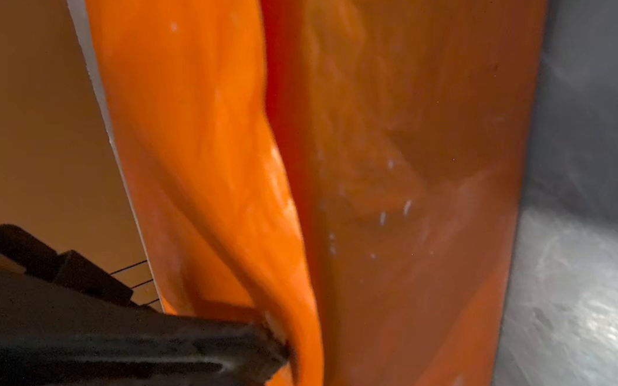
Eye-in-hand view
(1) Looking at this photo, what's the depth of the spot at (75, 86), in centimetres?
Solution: 61.4 cm
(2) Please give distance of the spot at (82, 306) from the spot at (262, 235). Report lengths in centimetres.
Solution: 5.4 cm
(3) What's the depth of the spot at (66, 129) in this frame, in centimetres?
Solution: 61.9 cm
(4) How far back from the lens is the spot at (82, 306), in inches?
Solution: 4.0 in
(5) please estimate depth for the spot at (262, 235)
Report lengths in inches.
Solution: 3.0 in
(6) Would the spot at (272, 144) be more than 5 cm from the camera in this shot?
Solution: Yes
